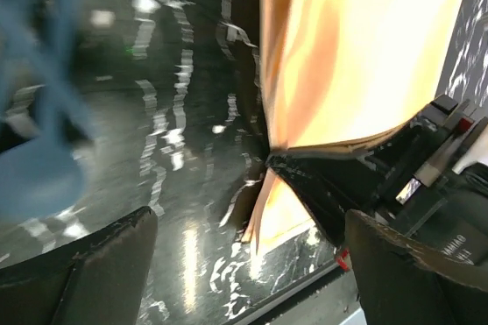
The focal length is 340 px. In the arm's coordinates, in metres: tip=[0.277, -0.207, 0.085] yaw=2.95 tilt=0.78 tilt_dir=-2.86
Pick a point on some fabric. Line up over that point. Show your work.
Fabric: at (357, 27)
Where the gripper would land: (167, 151)
Offset right in the picture ~ 0.165 m
Offset up in the picture ~ 0.054 m
Picture right, in the arm's axes = (cos(yaw), sin(yaw)) = (cos(2.95), sin(2.95)) = (-0.982, 0.190)
Picture up, in the arm's axes = (-sin(yaw), cos(yaw)) = (-0.190, -0.982)
Move = offset right * picture right + offset up * picture up = 0.165 * (-0.982, 0.190) + 0.054 * (-0.190, -0.982) = (-0.172, -0.022) m
Target = tip + move = (0.277, -0.207) + (-0.172, -0.022) = (0.105, -0.229) m
Length of the move = sqrt((-0.172)**2 + (-0.022)**2) = 0.173 m
Lined up to begin with (within 0.02 m)? 0.173 >= 0.02, so no
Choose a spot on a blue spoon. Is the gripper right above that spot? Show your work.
Blue spoon: at (37, 180)
Where the gripper would land: (167, 151)
Offset right in the picture ~ -0.067 m
Offset up in the picture ~ 0.013 m (measured parallel to the ground, though from here the point appears below the landing spot)
Picture right, in the arm's axes = (cos(yaw), sin(yaw)) = (cos(2.95), sin(2.95)) = (-0.982, 0.190)
Picture up, in the arm's axes = (-sin(yaw), cos(yaw)) = (-0.190, -0.982)
Move = offset right * picture right + offset up * picture up = -0.067 * (-0.982, 0.190) + 0.013 * (-0.190, -0.982) = (0.063, -0.025) m
Target = tip + move = (0.277, -0.207) + (0.063, -0.025) = (0.340, -0.232) m
Length of the move = sqrt(0.063**2 + (-0.025)**2) = 0.068 m
Lined up (within 0.02 m)? 0.068 >= 0.02, so no
